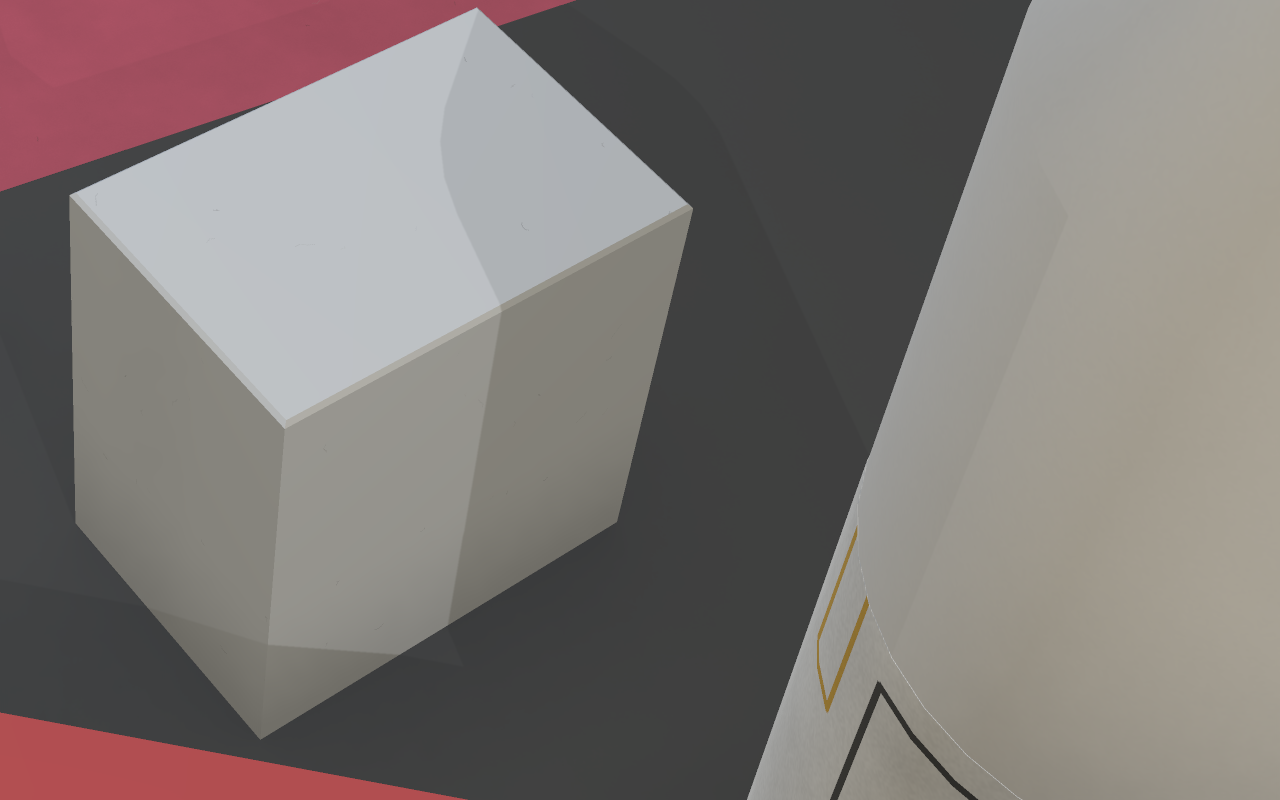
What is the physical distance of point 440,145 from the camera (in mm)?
449

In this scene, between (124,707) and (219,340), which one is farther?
(124,707)

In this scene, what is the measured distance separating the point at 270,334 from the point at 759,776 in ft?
0.347

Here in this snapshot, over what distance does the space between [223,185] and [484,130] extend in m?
0.047

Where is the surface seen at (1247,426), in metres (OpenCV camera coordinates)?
(0.058, 0.003, 0.251)

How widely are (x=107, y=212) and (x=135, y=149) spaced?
139mm

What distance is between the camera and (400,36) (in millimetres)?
1588

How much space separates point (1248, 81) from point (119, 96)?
4.375 ft

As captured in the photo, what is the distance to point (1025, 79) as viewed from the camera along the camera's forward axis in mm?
268

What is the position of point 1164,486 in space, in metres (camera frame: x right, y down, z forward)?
(0.052, 0.009, 0.262)

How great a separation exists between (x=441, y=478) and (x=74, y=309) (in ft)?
0.227

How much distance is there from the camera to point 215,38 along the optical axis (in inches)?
61.52

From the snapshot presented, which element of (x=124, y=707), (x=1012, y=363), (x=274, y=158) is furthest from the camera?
(x=124, y=707)

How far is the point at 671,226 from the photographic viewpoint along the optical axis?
449 millimetres

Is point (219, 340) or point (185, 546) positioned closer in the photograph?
point (219, 340)

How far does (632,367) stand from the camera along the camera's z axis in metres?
0.476

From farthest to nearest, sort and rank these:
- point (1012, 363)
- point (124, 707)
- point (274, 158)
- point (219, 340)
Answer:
point (124, 707), point (274, 158), point (219, 340), point (1012, 363)

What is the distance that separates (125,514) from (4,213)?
0.100 m

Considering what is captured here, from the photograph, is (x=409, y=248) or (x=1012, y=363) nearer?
(x=1012, y=363)

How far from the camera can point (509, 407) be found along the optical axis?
0.453 metres

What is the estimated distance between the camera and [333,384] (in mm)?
412

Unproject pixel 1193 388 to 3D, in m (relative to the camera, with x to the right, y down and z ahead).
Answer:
(0.053, -0.001, 0.252)

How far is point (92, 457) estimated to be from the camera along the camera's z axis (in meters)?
0.476
